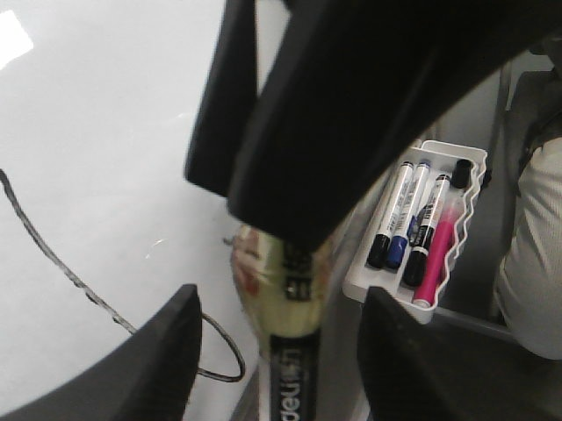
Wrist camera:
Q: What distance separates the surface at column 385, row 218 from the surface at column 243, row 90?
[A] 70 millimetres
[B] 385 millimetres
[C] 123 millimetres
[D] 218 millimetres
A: B
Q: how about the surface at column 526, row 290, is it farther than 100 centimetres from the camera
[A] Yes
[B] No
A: B
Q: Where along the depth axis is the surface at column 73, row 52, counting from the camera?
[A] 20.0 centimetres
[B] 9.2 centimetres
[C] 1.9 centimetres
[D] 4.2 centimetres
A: A
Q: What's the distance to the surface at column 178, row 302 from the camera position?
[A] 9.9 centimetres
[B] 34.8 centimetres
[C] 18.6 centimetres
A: A
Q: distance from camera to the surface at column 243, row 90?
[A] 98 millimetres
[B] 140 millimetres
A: A
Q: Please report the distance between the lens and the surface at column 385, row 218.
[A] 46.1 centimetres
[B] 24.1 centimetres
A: A
